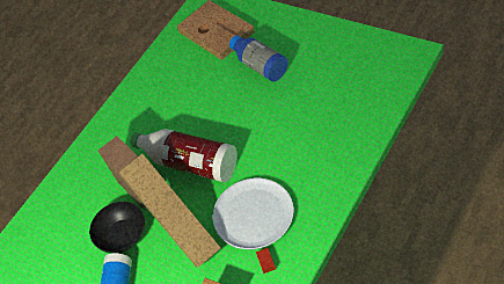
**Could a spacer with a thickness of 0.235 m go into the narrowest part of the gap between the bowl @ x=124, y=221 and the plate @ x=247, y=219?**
no

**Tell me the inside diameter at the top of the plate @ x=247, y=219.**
0.141 m

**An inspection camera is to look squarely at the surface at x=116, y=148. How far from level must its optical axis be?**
90°

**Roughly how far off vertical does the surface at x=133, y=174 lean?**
57°

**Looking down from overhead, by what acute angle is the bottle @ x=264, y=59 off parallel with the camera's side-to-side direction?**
45°

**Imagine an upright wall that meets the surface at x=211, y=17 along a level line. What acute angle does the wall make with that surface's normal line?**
1°

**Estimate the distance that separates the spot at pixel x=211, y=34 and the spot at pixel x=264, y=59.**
0.177 m

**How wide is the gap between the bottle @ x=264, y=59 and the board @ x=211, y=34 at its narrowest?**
0.008 m

